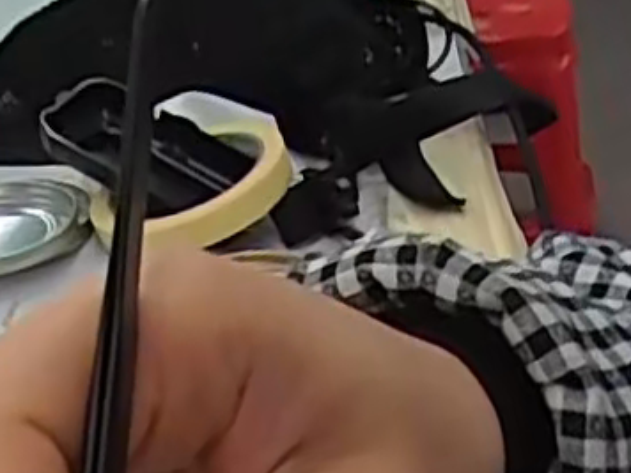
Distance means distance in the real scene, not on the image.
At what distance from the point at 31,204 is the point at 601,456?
399 millimetres

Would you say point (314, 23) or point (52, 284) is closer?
point (52, 284)

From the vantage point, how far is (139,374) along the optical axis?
0.490 feet

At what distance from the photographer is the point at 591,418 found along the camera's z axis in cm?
21.4

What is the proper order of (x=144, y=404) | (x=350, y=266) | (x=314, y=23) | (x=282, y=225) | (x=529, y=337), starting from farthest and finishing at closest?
(x=314, y=23) > (x=282, y=225) > (x=350, y=266) > (x=529, y=337) > (x=144, y=404)

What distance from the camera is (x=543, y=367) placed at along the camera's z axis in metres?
0.218

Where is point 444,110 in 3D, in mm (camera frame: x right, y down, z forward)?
(64, -63, 577)

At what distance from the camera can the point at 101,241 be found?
1.733 feet

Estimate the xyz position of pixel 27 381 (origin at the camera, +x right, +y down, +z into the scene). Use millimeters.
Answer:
(-35, 18, 137)

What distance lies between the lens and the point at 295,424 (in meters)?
0.168

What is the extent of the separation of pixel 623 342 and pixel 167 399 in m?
0.125

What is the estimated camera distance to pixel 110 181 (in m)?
0.554

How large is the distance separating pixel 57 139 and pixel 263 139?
0.323ft

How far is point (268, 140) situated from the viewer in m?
0.548

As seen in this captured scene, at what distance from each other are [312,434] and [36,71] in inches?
22.00

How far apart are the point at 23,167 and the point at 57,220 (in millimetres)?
106

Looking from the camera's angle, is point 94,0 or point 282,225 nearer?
point 282,225

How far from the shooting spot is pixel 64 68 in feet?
2.352

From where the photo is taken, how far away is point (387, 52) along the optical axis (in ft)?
2.206

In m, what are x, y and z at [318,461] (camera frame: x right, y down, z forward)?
(0.000, 0.034, 0.171)

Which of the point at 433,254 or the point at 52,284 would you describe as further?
the point at 52,284

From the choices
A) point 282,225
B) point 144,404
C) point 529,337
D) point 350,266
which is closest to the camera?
point 144,404

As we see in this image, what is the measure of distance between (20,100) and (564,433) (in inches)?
21.33
